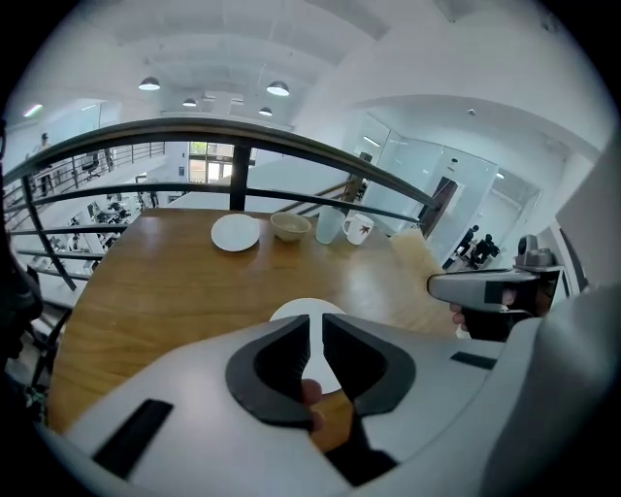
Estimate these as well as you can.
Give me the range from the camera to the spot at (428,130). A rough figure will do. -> Looks like 239 cm.
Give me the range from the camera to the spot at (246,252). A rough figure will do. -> Looks like 33 cm.
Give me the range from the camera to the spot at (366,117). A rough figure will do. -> Looks like 255 cm.
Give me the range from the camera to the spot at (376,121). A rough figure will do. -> Looks like 268 cm.
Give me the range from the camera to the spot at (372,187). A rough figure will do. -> Looks like 372 cm.
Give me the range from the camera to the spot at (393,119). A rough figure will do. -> Looks like 253 cm.
